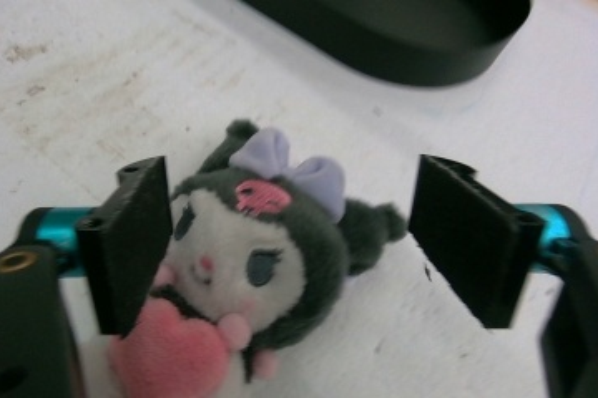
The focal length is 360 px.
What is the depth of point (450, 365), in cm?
14.6
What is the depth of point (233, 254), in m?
0.12
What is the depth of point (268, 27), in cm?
23.1
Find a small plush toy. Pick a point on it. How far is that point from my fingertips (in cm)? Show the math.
Where the fingertips would meet: at (290, 219), depth ≈ 11.2 cm
Small plush toy: at (273, 237), depth ≈ 11.6 cm
Ahead = object depth - fingertip depth = 11.6 - 11.2 = 0.4 cm
Right of the fingertips ≈ -0.5 cm
Down from the fingertips ≈ 0.6 cm
Straight-line distance = √(ahead² + right² + down²) = √(0.4² + (-0.5)² + 0.6²) = 0.9 cm
